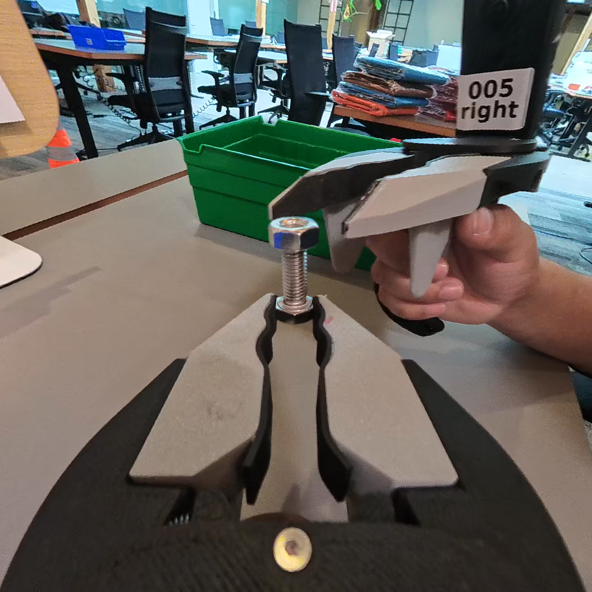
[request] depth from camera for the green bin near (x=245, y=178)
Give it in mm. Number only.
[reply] 376
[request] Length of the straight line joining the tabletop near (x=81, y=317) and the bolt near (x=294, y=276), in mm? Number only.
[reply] 247
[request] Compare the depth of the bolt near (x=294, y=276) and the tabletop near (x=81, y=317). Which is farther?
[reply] tabletop
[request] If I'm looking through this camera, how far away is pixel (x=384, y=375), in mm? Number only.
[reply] 87
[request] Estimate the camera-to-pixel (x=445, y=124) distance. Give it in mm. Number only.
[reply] 1571
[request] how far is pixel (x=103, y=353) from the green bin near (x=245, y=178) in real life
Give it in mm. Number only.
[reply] 238
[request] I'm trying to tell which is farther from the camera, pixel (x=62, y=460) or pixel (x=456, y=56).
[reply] pixel (x=456, y=56)
